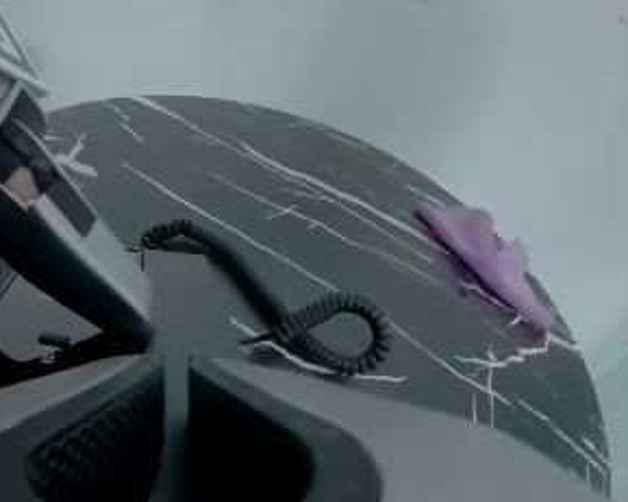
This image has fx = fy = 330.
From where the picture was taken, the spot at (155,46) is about 24.8 in away.
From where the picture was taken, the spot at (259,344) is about 9.1 in away.
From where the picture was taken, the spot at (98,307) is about 4.1 in away.
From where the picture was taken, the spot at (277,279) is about 11.4 in away.
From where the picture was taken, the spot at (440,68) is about 22.3 in away.
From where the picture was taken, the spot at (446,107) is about 23.7 in away.
